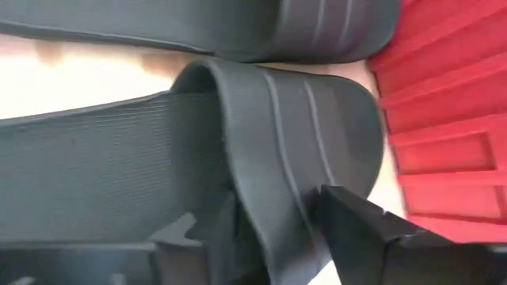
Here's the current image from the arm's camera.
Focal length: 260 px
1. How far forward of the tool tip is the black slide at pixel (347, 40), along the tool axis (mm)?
roughly 55 millimetres
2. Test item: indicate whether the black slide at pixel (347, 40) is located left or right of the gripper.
right
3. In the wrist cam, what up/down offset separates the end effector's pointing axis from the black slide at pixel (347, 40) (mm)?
up: 59 millimetres
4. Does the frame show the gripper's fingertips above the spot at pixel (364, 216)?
yes
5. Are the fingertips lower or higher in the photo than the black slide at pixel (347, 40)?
lower
